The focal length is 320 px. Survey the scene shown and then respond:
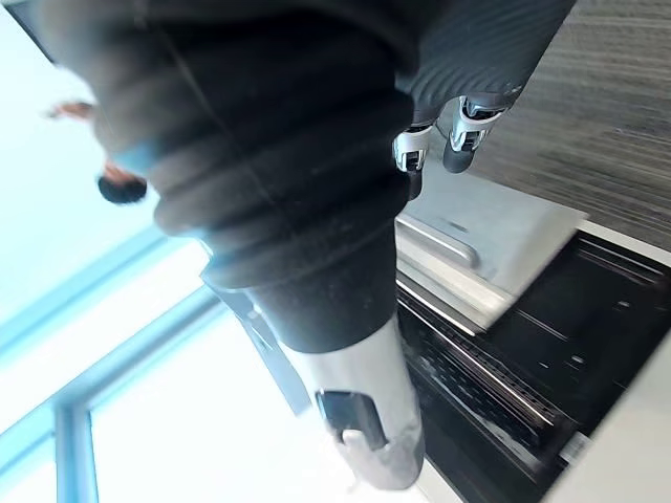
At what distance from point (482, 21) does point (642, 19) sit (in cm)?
74.6

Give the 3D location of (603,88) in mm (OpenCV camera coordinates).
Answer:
(550, -351, 623)

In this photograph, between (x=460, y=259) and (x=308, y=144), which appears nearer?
(x=308, y=144)

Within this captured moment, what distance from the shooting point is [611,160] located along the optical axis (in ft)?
2.256

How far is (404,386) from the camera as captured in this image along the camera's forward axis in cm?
7.4

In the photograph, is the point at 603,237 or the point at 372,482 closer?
the point at 372,482

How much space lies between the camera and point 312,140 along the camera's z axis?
0.053 metres

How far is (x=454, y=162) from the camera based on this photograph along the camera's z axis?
21.1cm

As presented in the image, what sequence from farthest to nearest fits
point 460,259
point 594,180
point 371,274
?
point 594,180 > point 460,259 > point 371,274

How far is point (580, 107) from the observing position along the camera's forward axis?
68.0cm

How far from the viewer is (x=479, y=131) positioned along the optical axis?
16.6 cm

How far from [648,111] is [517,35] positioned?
0.782 m

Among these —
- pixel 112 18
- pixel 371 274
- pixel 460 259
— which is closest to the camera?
pixel 112 18

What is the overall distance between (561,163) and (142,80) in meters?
0.985

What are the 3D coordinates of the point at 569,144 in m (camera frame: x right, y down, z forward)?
(0.570, -0.283, 0.744)

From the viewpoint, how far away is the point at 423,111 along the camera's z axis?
0.334ft

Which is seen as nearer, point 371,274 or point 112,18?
point 112,18

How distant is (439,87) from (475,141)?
4.21 inches

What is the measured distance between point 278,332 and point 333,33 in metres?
0.056

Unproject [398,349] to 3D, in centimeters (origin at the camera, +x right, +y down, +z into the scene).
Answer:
(1.6, 2.0, 7.3)

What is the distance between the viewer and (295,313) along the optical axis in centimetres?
6.2

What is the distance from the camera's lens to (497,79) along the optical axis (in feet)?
0.323

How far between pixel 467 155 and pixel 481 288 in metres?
0.347
